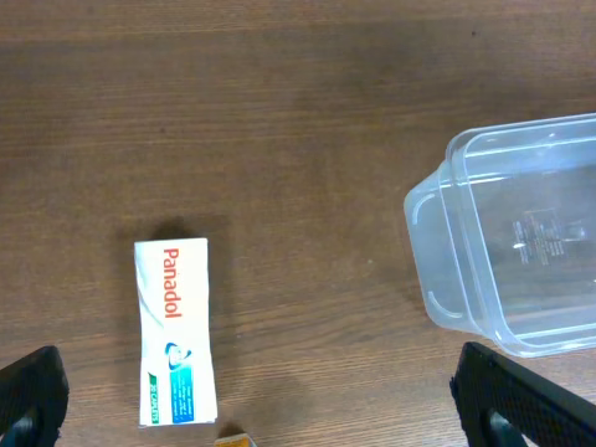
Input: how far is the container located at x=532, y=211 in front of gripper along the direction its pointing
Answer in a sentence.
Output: Along where the gripper points, the separation between its tips and the container located at x=532, y=211 is 23.7 cm.
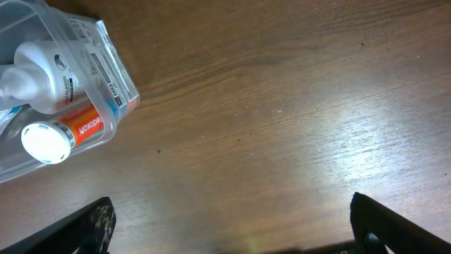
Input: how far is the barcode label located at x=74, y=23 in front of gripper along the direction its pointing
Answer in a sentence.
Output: Along where the gripper points, the separation between its tips and the barcode label located at x=74, y=23 is 16.1 cm.
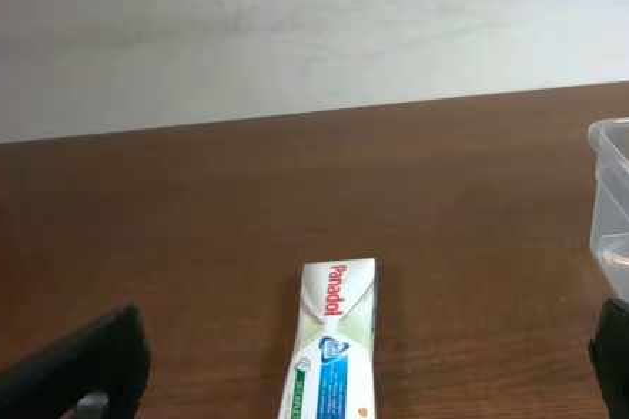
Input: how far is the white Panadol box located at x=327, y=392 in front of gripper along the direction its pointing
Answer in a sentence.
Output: Along where the gripper points, the separation between its tips and the white Panadol box located at x=327, y=392 is 8.7 cm.
